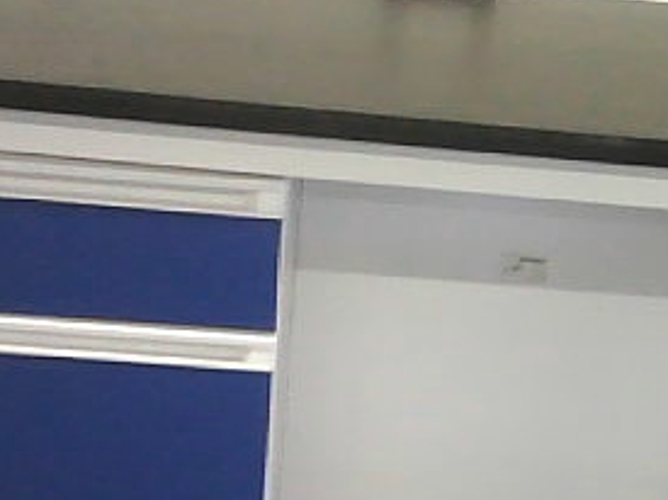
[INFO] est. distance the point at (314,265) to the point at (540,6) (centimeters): 44.6
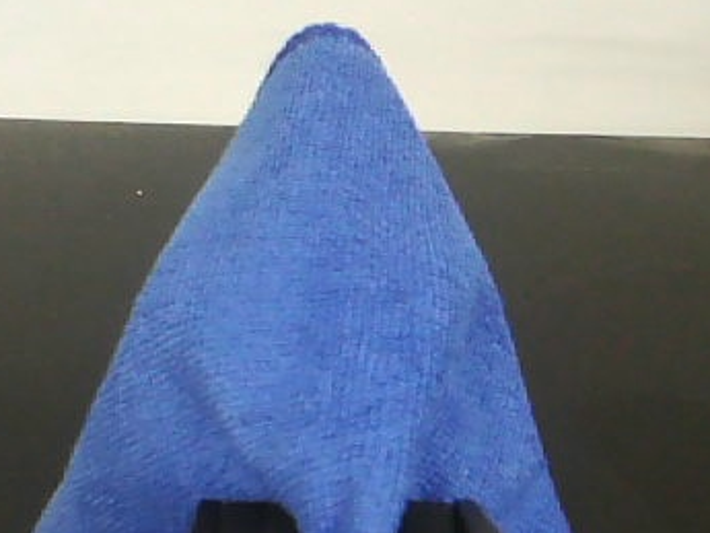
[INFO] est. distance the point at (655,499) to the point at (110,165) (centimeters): 45.7
